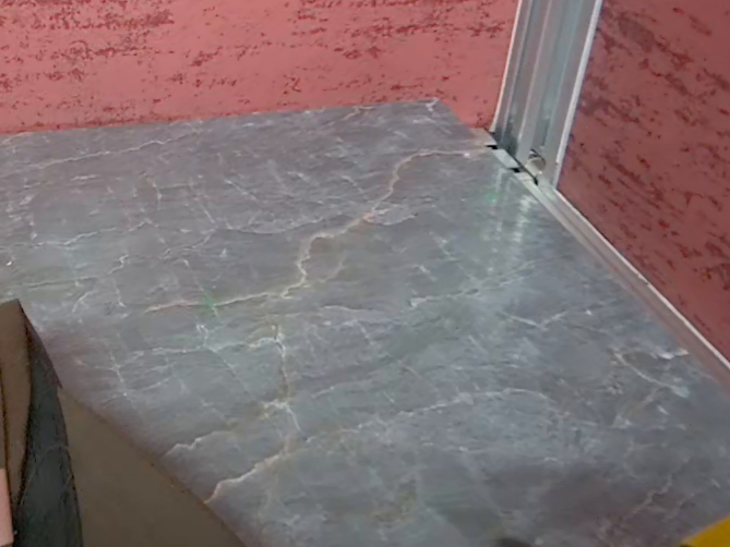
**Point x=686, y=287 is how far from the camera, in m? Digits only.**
0.477

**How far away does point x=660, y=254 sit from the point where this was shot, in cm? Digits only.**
49.1

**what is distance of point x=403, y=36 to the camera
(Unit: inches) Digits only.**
20.1

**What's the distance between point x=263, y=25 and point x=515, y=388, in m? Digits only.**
0.258

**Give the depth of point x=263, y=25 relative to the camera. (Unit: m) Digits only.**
0.471

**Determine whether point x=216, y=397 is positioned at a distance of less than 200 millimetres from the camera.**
No.

